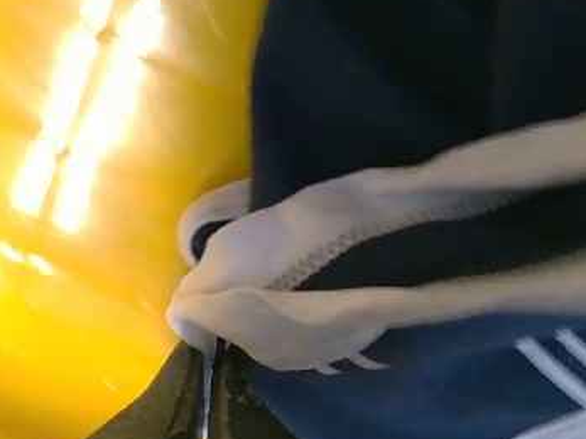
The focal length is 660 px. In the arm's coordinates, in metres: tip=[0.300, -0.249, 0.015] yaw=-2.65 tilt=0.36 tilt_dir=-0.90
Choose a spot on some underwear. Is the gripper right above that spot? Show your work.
Underwear: pixel (461, 73)
Going straight down, the gripper lands at: (214, 347)
Offset right in the image ≈ 0.042 m
Offset up in the image ≈ 0.066 m
Image right, in the arm's axes = (cos(yaw), sin(yaw)) = (cos(-2.65), sin(-2.65)) = (-0.882, -0.472)
Image up, in the arm's axes = (-sin(yaw), cos(yaw)) = (0.472, -0.882)
Move = offset right × image right + offset up × image up = 0.042 × (-0.882, -0.472) + 0.066 × (0.472, -0.882) = (-0.006, -0.078) m
New position = tip + move = (0.300, -0.249) + (-0.006, -0.078) = (0.294, -0.327) m
Length of the move = √((-0.006)² + (-0.078)²) = 0.078 m
Lined up (within 0.02 m)? 0.078 ≥ 0.02, so no
